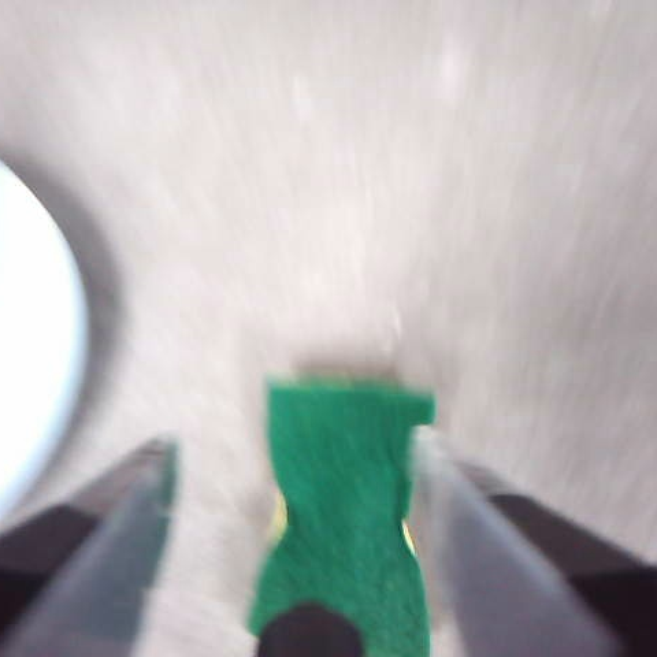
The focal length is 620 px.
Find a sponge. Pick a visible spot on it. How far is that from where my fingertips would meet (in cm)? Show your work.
Where the fingertips would meet: pixel (299, 445), depth: about 13.4 cm
Sponge: pixel (341, 557), depth: about 22.4 cm
Ahead = object depth - fingertip depth = 22.4 - 13.4 = 9.0 cm
Right of the fingertips: about 1.5 cm
Down from the fingertips: about 5.8 cm
Distance = sqrt(ahead^2 + right^2 + down^2) = sqrt(9.0^2 + 1.5^2 + 5.8^2) = 10.8 cm
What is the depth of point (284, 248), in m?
0.294
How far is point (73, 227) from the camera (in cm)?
30.6
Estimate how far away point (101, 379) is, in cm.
28.6
